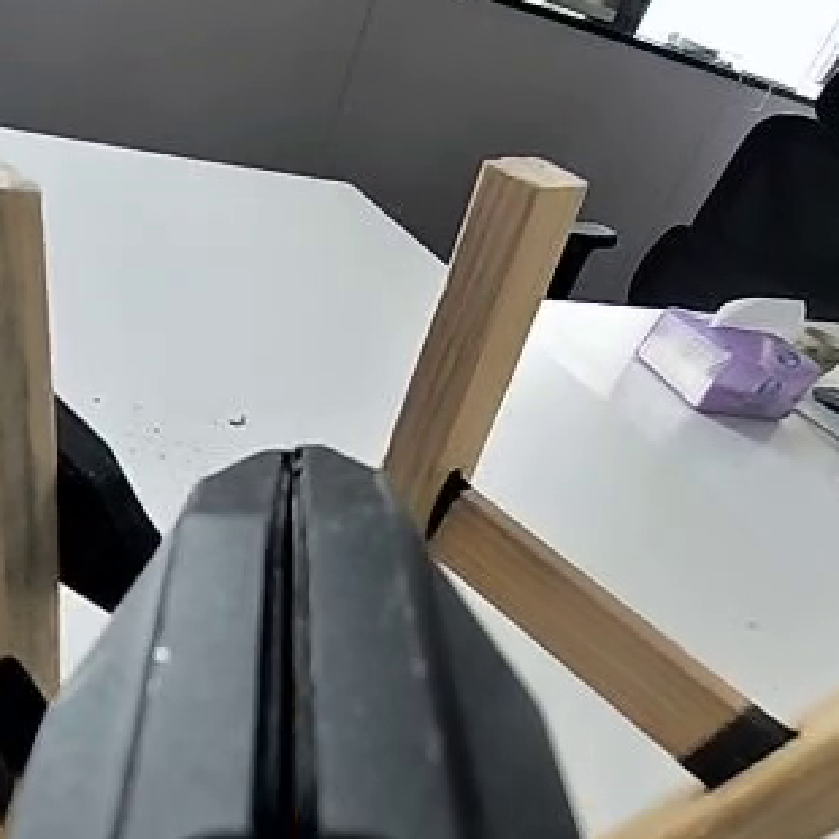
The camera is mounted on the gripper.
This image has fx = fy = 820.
- will need to grip the tissue box seen at (726, 369), how wide is it
- 7.9 centimetres
- What is the depth value of the tissue box seen at (726, 369)?
- 72.8 centimetres
